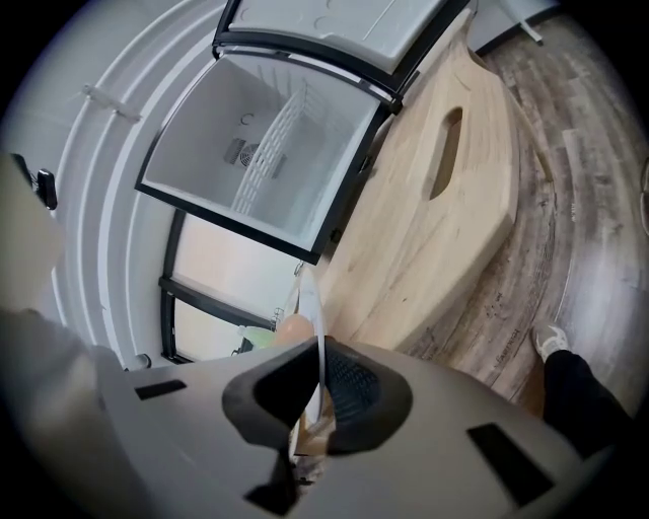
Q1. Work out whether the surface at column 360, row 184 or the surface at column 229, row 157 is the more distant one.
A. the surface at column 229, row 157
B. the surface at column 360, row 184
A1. A

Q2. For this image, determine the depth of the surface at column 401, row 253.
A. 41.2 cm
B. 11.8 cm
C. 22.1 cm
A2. B

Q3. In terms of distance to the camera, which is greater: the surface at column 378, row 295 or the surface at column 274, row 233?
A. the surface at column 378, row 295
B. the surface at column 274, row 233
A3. B

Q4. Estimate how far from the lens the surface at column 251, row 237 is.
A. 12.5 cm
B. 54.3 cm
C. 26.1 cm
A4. C

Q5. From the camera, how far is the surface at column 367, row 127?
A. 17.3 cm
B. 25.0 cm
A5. B

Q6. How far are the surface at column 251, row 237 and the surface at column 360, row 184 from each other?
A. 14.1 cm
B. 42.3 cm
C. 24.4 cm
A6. C

